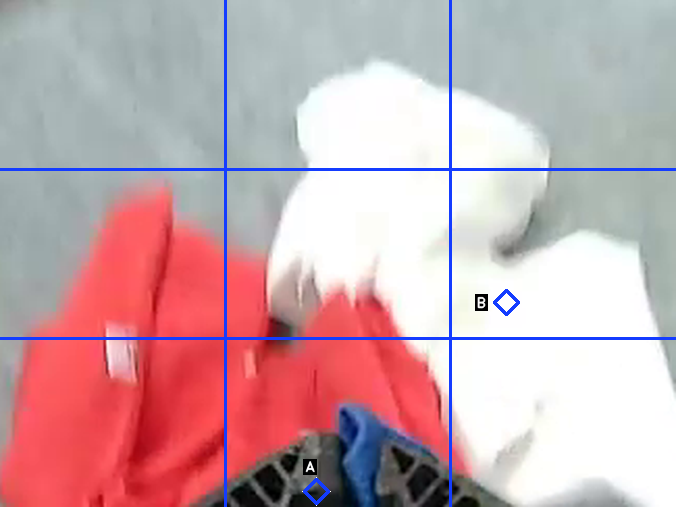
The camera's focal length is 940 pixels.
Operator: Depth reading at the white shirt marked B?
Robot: 40.4 centimeters
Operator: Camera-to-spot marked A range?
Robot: 12.1 centimeters
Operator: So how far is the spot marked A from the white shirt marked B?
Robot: 29.2 centimeters
